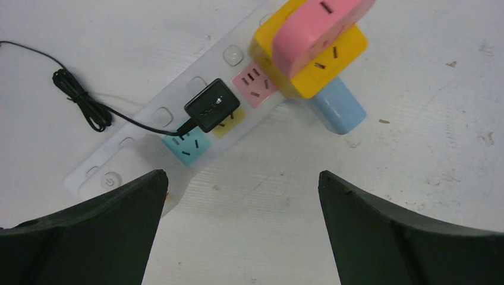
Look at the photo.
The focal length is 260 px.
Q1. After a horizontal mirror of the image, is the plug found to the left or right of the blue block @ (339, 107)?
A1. Right.

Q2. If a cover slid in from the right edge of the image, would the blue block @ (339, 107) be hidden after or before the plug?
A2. Before.

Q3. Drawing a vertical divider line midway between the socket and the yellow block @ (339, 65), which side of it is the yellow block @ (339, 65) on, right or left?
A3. Right.

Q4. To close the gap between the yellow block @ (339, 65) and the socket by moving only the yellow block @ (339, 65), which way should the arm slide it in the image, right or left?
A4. Left.

